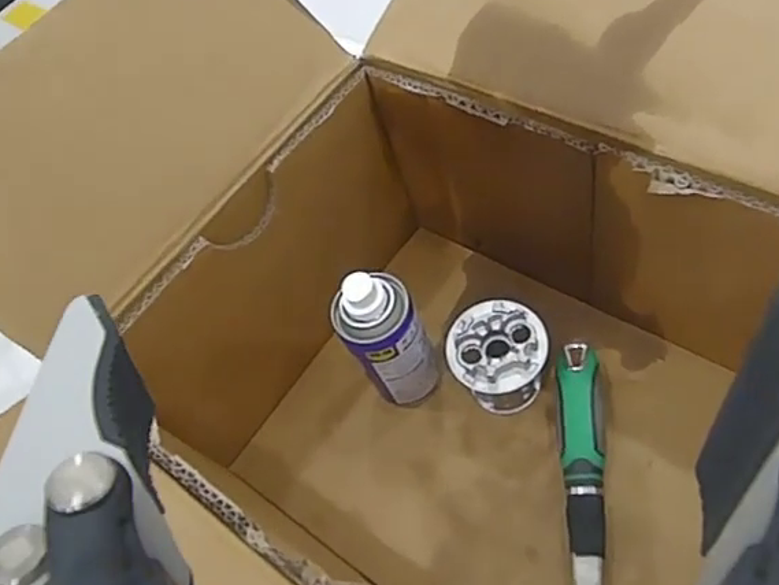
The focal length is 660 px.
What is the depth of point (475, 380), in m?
0.369
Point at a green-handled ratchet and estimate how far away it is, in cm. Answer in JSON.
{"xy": [579, 450], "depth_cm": 36.1}
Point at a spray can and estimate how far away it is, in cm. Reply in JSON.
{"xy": [384, 341], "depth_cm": 34.6}
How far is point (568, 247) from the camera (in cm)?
40.3
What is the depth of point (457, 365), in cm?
37.4
